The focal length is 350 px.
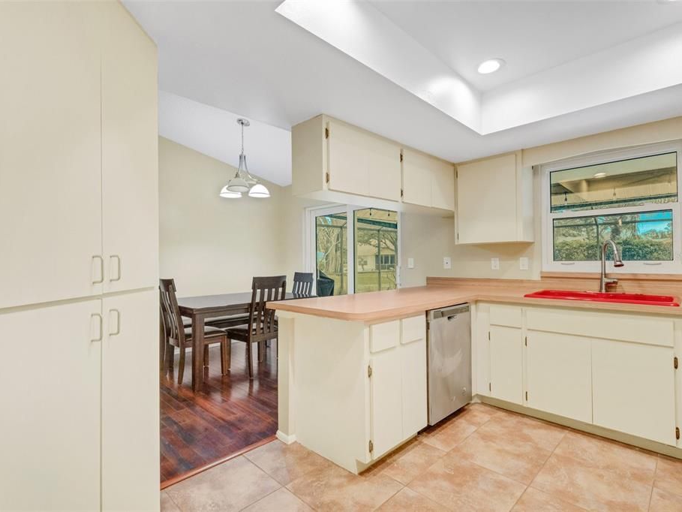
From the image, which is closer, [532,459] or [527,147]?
[532,459]

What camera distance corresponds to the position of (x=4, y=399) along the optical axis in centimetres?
91

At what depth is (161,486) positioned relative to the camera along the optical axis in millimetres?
1760

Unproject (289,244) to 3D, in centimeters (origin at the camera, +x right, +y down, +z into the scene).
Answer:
(-82, -19, 563)

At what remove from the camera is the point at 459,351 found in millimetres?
2579

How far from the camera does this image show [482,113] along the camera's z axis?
257cm

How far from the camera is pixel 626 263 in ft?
8.78

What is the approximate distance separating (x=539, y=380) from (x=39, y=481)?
2.72 meters

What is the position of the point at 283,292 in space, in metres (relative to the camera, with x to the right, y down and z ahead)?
(-0.62, 0.40, 3.83)

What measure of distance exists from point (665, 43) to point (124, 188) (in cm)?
274

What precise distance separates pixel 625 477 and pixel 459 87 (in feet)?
7.88

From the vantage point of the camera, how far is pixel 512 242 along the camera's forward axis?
3.10 metres

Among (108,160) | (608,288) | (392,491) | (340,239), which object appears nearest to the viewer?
(108,160)

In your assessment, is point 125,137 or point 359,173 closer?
point 125,137

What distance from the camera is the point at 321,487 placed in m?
1.77

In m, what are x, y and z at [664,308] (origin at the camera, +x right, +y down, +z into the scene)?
(1.82, 0.30, 2.03)

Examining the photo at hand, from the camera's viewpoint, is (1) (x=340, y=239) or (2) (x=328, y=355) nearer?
(2) (x=328, y=355)

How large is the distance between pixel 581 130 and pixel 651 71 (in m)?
0.60

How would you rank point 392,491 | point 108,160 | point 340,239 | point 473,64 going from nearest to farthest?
point 108,160 < point 392,491 < point 473,64 < point 340,239

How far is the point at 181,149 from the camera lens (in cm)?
459

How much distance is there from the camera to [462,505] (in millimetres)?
1649

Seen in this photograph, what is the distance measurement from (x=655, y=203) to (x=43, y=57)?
11.4 ft

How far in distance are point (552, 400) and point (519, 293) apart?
2.67 feet
